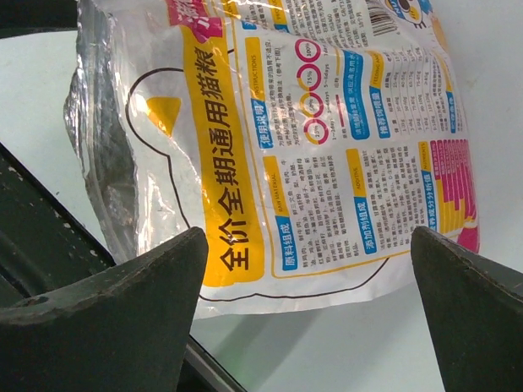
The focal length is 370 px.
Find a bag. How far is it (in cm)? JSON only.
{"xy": [267, 129], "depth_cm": 23.2}
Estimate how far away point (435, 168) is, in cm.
27.8
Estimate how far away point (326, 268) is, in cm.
23.4
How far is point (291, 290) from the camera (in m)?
0.231
